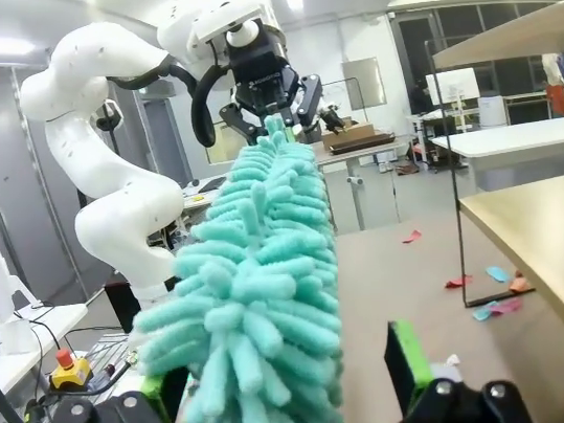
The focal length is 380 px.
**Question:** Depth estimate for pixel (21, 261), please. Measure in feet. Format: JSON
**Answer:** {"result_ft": 9.7}

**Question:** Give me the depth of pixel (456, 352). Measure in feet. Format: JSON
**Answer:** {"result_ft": 1.3}

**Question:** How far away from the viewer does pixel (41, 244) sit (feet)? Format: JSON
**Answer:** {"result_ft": 10.7}

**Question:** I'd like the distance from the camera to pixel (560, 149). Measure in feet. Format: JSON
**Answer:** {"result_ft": 4.3}

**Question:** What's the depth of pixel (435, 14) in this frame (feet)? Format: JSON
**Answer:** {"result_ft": 17.5}

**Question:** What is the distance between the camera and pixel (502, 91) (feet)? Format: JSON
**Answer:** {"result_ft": 18.4}

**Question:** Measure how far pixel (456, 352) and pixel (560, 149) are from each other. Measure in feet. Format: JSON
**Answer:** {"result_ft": 4.6}

